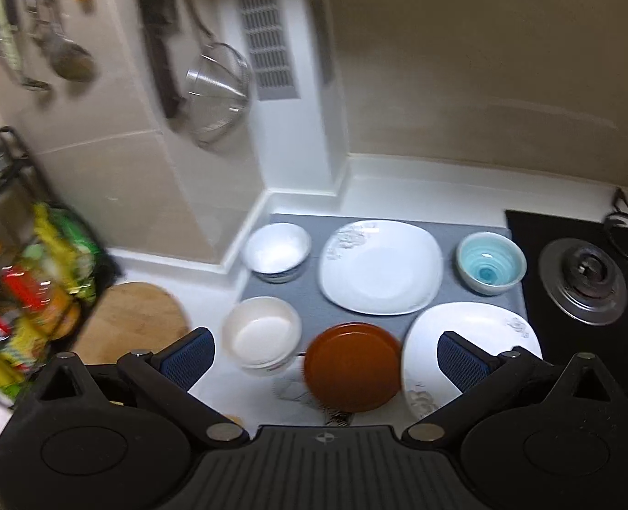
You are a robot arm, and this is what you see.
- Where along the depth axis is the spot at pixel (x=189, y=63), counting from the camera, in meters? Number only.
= 0.405
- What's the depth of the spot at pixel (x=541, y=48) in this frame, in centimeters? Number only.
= 45.5
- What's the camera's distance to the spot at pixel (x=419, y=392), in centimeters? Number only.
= 43.1
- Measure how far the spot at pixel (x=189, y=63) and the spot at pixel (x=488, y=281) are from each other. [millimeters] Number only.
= 582
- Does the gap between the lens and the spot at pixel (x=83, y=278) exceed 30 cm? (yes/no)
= Yes
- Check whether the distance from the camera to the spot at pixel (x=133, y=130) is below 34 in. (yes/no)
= Yes
